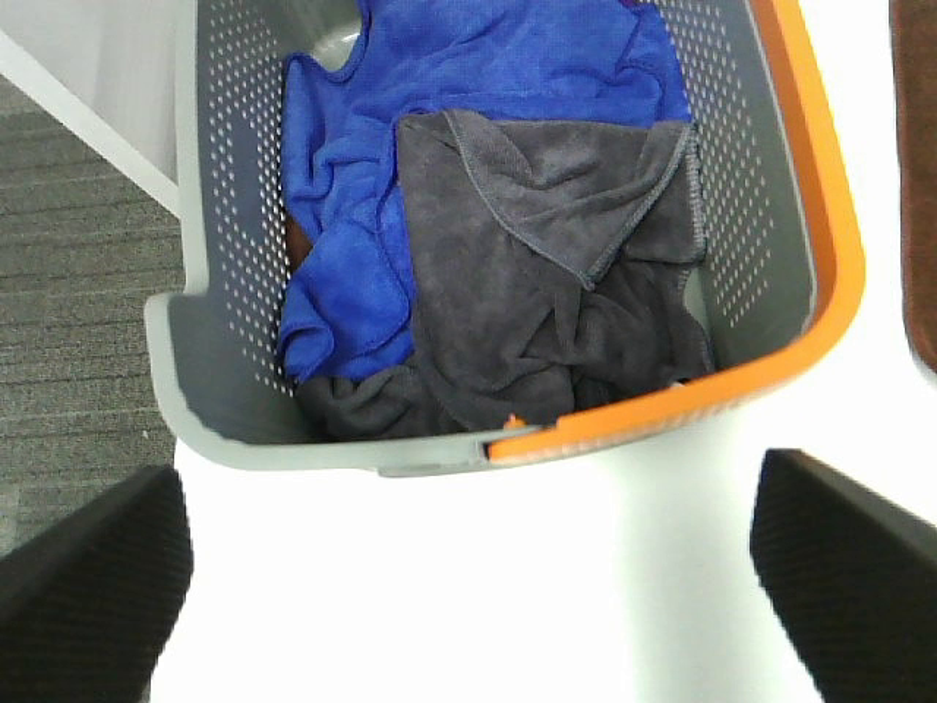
### the depth at the blue cloth at x=439, y=87? Tell me briefly.
Its depth is about 45.1 cm.

### Would the gripper have to move left or right to meet the blue cloth at x=439, y=87? Tell me briefly.
The answer is left.

### How far does the TCP still need to travel forward to reach the level of the grey cloth at x=557, y=249? Tell me briefly.
Around 29.1 cm to go.

### So if I just push forward from here, do I pass within 3 cm of the grey cloth at x=557, y=249? (yes/no)
no

### In the gripper's own coordinates, how far up or down is the blue cloth at x=439, y=87 from its approach axis? Tell me briefly.
A correction of 4.8 cm up.

